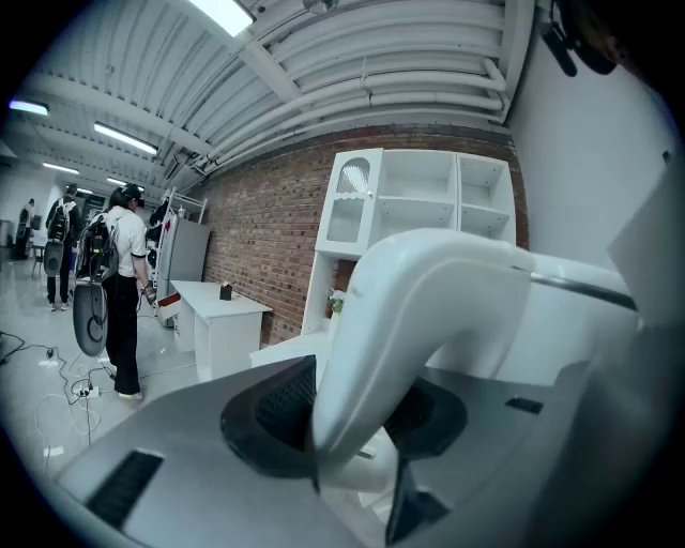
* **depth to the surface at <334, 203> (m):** 0.888
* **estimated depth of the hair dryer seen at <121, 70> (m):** Not found
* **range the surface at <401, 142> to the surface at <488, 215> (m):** 0.949
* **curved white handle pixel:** <428, 322>
